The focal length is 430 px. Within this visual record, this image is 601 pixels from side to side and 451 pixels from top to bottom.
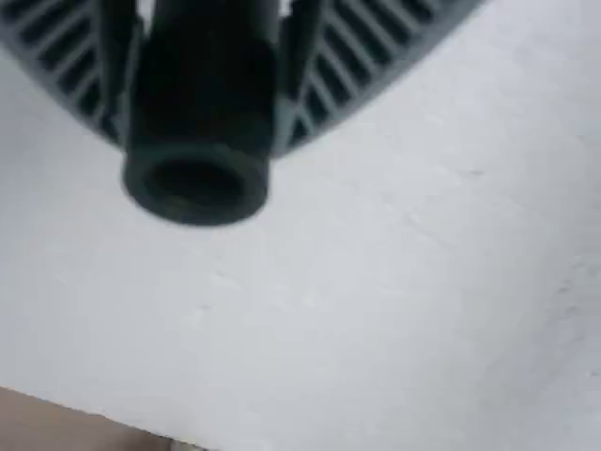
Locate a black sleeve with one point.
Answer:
[198, 141]

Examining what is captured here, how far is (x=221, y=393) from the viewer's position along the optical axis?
231mm

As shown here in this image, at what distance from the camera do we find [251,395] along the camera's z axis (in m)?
0.23
